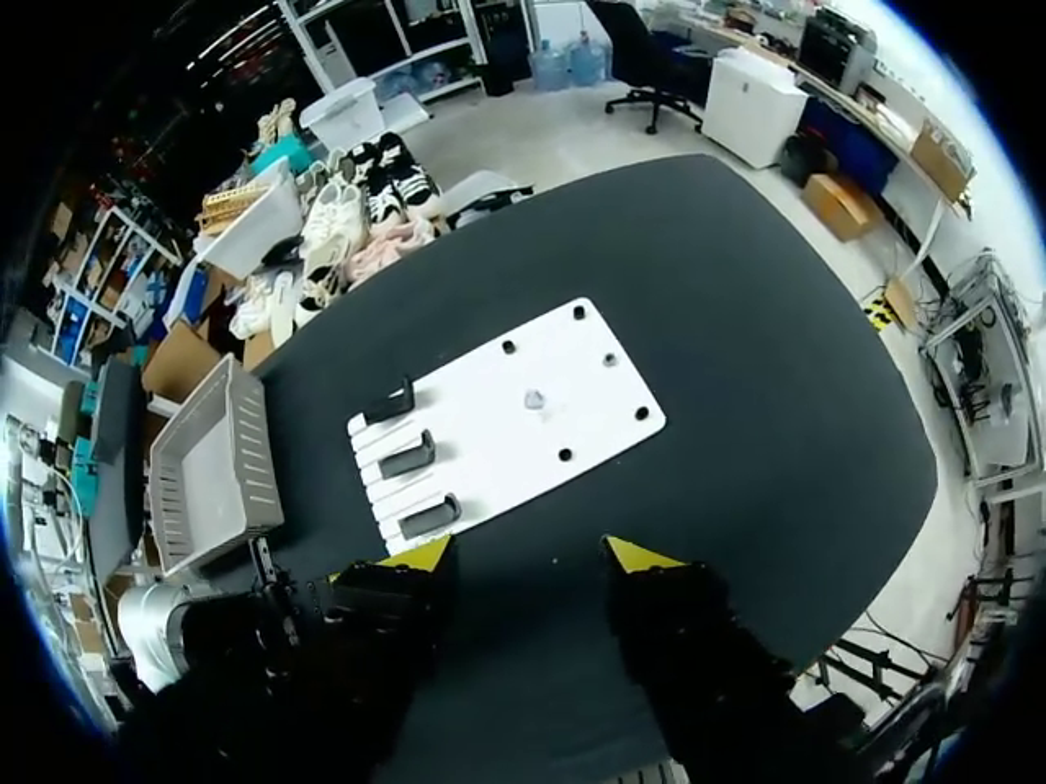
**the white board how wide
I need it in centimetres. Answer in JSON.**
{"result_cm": 15.8}

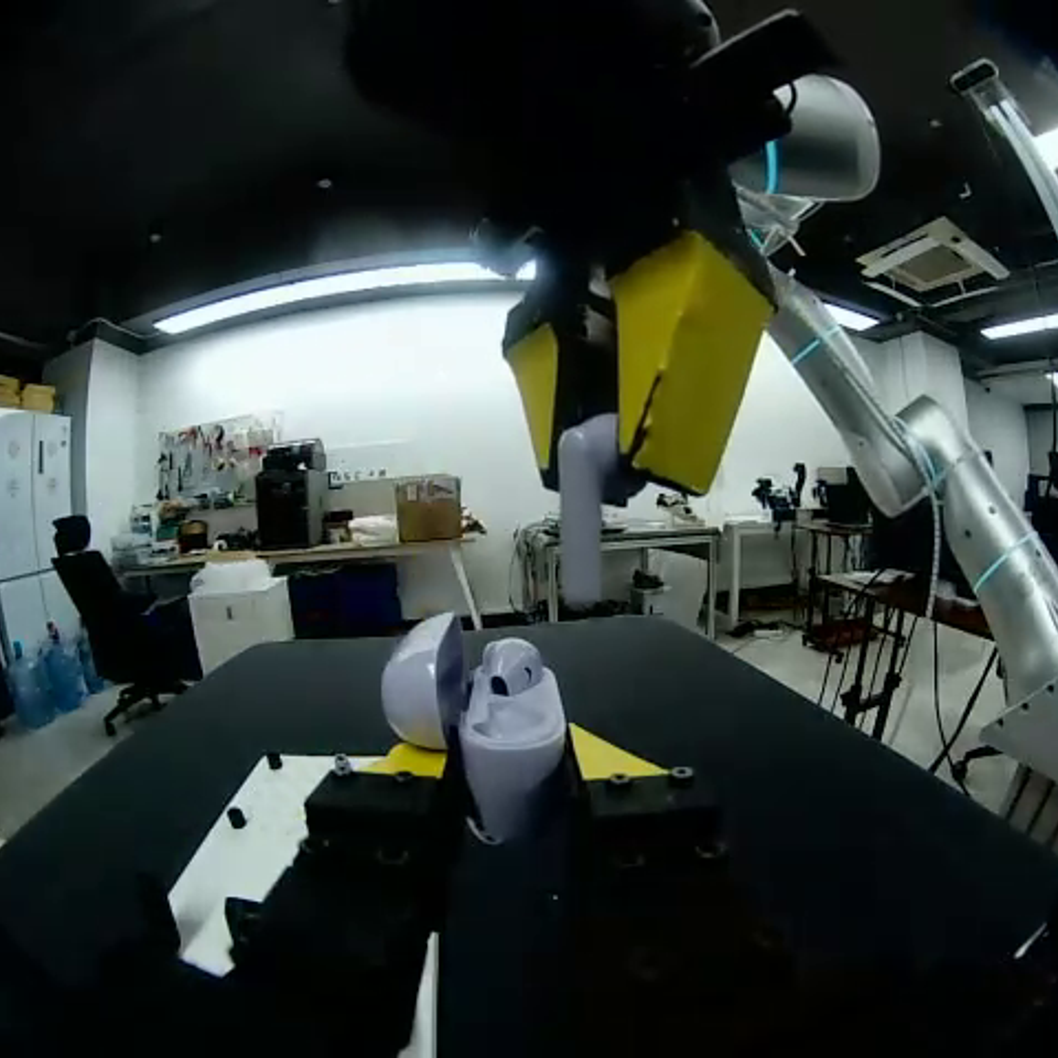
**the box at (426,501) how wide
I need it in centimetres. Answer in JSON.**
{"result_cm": 32.9}

